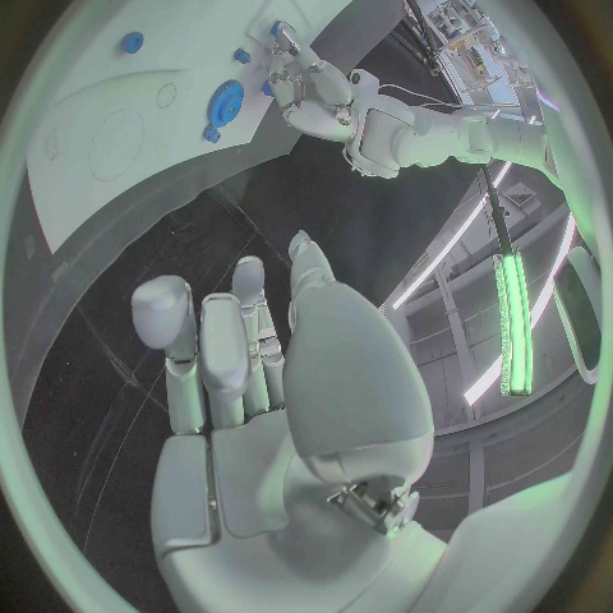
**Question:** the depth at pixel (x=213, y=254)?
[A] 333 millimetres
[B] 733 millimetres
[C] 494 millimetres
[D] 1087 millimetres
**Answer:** [B] 733 millimetres

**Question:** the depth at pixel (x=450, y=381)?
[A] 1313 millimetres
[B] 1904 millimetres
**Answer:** [B] 1904 millimetres

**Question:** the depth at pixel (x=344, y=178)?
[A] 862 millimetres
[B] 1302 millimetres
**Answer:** [A] 862 millimetres

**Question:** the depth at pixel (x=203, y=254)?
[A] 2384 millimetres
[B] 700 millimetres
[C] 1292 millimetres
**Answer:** [B] 700 millimetres

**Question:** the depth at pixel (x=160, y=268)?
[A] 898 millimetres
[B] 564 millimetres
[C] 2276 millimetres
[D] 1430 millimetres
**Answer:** [B] 564 millimetres

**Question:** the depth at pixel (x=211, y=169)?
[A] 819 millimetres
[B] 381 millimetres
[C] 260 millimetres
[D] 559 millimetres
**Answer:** [C] 260 millimetres

